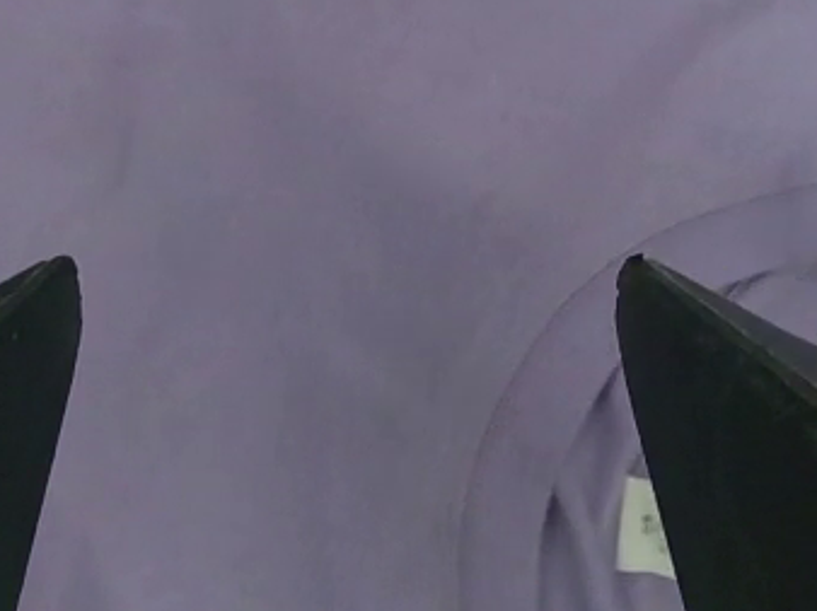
[request] Right or left: which direction should I push the white label at <644, 547> to widen its gap from the photo's centre line?
[reply] Right
[request] To protect a centred gripper from the white label at <644, 547>, on which side should a bumper pad go, right or left?
[reply] Right
